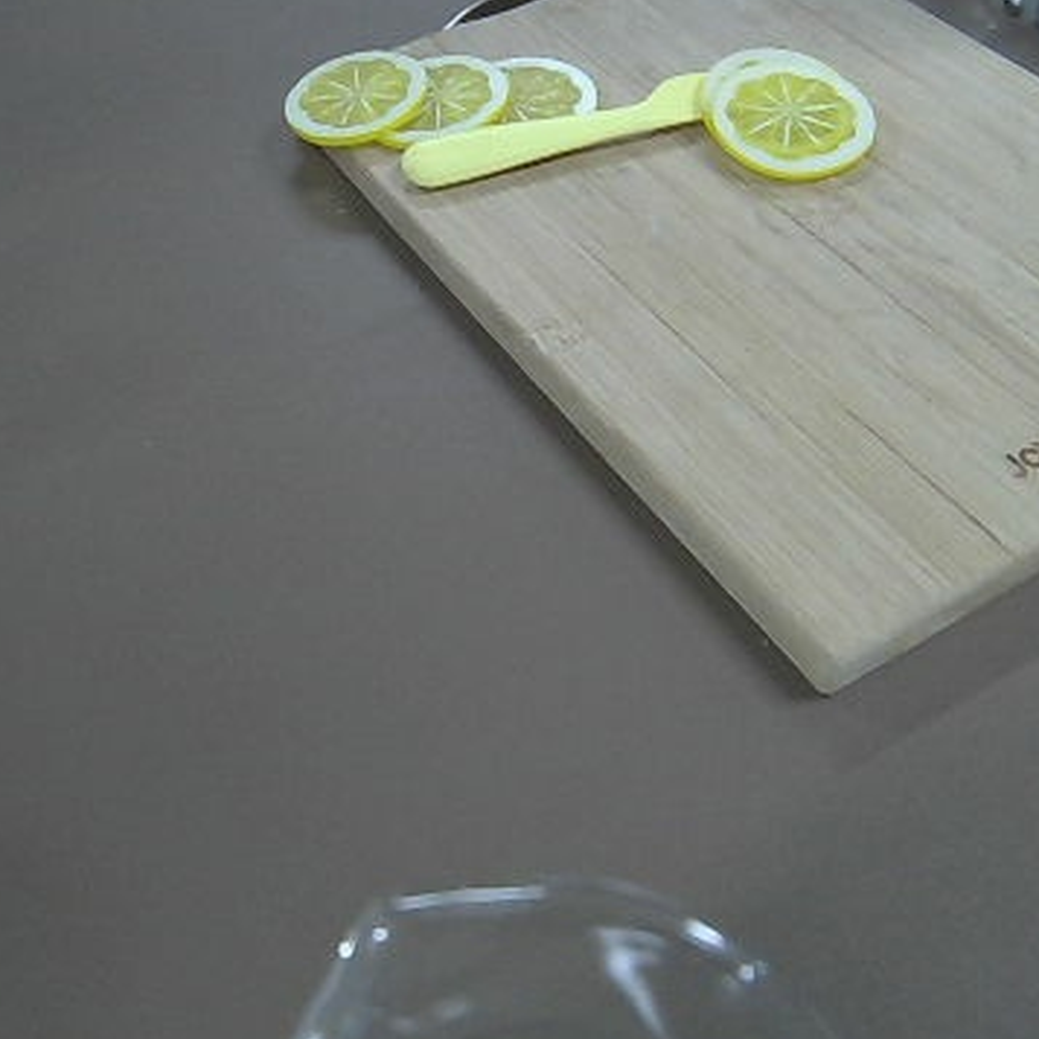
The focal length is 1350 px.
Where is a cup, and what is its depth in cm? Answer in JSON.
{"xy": [557, 1014], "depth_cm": 29.4}
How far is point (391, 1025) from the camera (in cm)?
30.3
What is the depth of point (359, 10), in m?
0.617
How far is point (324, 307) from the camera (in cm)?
48.1
